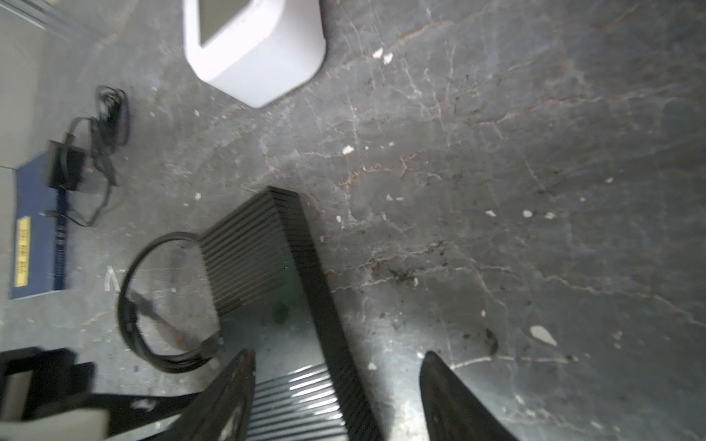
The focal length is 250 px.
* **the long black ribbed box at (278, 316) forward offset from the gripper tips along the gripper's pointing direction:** 3.3 cm.
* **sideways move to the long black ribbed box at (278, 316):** Left: 3.0 cm.
